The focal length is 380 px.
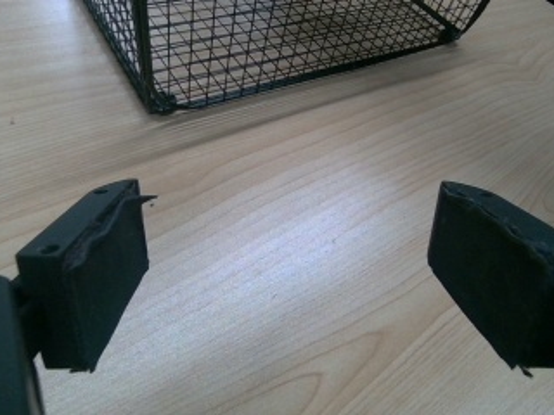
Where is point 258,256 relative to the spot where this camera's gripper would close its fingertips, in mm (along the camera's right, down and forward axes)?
(-11, 31, 94)

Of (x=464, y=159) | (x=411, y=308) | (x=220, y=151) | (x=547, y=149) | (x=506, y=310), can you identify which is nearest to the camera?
(x=506, y=310)

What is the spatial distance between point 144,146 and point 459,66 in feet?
0.977

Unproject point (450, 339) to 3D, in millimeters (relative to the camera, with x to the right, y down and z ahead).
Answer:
(91, 69, 198)

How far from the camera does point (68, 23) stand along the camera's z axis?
0.907 ft

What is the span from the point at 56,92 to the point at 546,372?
0.327 meters

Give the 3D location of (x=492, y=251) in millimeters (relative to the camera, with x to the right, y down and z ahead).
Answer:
(46, 9, 81)

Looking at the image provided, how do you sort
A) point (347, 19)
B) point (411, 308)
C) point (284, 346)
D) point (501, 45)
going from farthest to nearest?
1. point (501, 45)
2. point (347, 19)
3. point (411, 308)
4. point (284, 346)

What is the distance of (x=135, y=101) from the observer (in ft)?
0.808

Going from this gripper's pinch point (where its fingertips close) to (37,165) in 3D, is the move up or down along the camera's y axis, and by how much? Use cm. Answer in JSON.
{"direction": "up", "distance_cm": 1.9}

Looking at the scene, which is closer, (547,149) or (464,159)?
(464,159)

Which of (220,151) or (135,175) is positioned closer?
(135,175)

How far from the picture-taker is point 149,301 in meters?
0.177

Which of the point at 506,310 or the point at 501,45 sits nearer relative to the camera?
the point at 506,310

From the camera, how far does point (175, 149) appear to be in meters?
0.231

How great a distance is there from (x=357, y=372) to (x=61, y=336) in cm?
14.4

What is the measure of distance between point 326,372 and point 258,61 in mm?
228

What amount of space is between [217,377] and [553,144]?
32.0 cm

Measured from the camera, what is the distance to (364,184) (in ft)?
0.811

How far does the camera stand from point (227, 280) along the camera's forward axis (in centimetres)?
19.1

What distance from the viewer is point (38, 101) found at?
0.754 feet

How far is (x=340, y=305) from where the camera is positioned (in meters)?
0.196

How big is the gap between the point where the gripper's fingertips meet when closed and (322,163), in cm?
14.6

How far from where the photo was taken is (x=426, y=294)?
210mm

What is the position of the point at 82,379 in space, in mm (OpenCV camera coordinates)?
(-82, 72, 154)

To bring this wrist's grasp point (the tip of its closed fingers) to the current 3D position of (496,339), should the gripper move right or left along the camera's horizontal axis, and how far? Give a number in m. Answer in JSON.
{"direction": "right", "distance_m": 0.045}

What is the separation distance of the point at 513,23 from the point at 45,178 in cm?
49.5
